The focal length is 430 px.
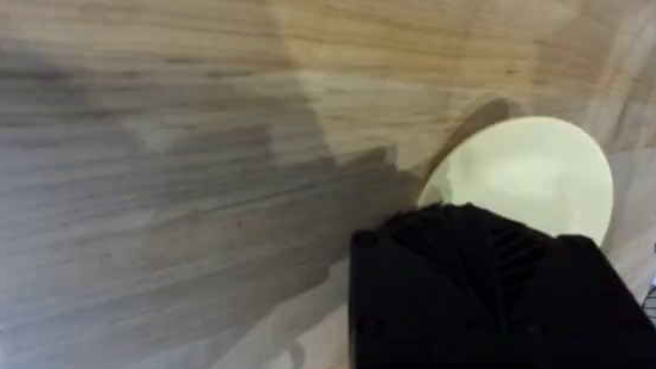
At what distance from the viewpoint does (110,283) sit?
0.119 metres

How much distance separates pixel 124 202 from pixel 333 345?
4.97 inches

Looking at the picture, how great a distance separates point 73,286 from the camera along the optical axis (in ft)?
0.370

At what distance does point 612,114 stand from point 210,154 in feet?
1.106

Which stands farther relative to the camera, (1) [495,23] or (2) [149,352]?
(1) [495,23]

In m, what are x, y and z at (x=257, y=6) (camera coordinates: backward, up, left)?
(-0.116, 0.047, 0.019)

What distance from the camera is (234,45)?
0.116 meters

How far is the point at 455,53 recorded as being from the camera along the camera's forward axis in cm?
17.8

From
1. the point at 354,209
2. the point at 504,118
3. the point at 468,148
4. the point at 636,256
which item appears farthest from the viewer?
the point at 636,256

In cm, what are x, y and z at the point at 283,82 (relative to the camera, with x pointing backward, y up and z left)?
(-13.0, 3.0, 1.3)

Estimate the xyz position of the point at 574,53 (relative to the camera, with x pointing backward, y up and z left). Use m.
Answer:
(-0.250, 0.077, -0.144)

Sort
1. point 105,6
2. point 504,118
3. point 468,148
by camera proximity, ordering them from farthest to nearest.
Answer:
point 504,118
point 468,148
point 105,6

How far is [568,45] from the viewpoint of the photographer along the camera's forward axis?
24.2 cm

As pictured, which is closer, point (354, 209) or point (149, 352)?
point (149, 352)

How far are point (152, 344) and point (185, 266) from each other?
2.7 centimetres

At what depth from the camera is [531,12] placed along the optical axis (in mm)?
204

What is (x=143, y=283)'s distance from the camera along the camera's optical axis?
0.126 meters

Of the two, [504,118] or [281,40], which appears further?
[504,118]

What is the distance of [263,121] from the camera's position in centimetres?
13.1

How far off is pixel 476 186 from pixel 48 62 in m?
0.177

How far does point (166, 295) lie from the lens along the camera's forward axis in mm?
132

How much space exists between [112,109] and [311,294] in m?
0.106

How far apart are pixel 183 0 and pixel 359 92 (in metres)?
0.067
